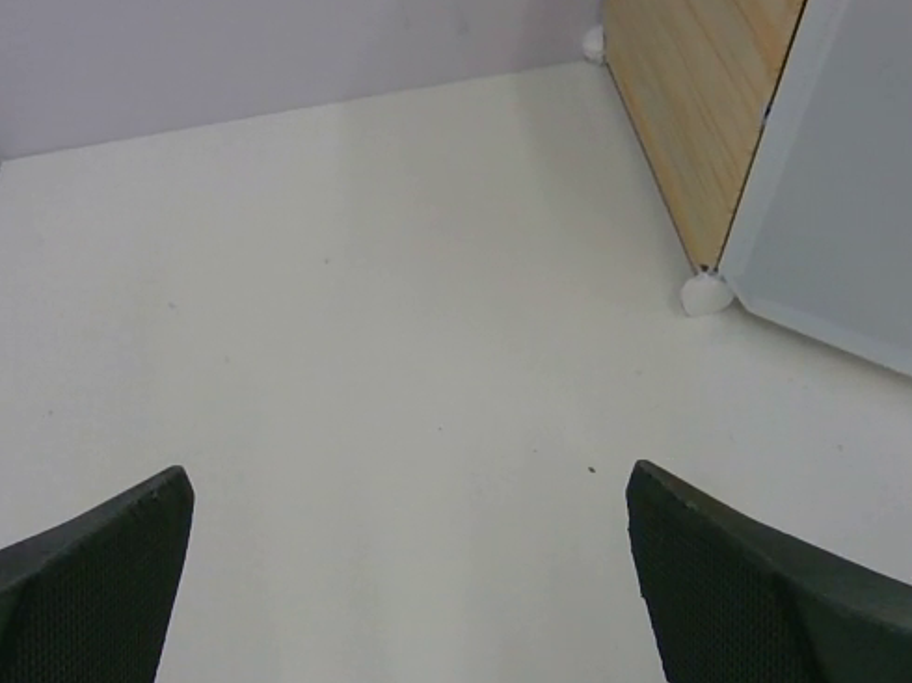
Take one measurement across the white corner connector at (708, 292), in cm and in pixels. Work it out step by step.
True size: about 3.3 cm
Edge pixels: (682, 306), (727, 283)
Apparent size = sqrt((727 - 682)^2 + (306 - 283)^2) = 51 px
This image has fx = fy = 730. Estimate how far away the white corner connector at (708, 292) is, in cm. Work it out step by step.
Distance from the camera = focal length * true size / apparent size = 730 * 3.3 / 51 = 47.2 cm
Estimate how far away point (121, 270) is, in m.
0.62
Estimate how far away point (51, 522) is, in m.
0.50
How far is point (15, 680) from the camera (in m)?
0.08
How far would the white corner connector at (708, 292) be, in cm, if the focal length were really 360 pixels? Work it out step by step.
Distance from the camera = focal length * true size / apparent size = 360 * 3.3 / 51 = 23.3 cm
